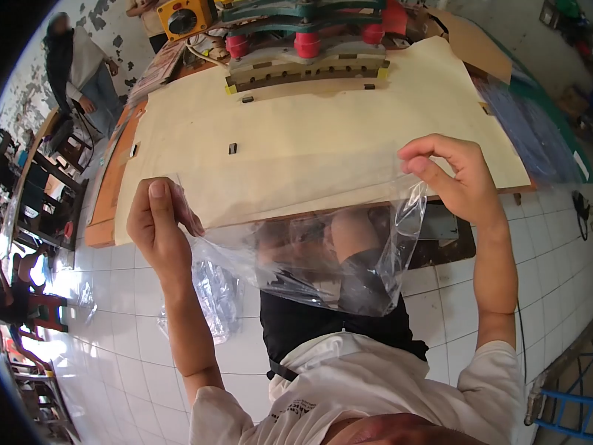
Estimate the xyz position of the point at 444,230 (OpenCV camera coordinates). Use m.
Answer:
(0.747, 0.038, 0.997)

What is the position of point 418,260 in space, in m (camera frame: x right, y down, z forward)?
(0.599, 0.188, 1.011)

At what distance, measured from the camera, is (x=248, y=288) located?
4.030 feet

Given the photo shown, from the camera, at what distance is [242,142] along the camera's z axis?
0.40 metres

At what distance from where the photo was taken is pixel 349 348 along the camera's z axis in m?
0.41

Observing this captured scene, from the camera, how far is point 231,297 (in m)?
1.13

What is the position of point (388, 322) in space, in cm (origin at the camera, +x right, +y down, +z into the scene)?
(20.9, 23.4, 46.8)

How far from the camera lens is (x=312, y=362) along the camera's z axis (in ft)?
1.41

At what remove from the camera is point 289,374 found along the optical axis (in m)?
0.41

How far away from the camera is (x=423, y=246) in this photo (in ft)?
3.38

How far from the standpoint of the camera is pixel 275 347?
513 mm

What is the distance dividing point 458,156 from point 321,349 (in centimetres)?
45.4

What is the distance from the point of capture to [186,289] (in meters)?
0.23
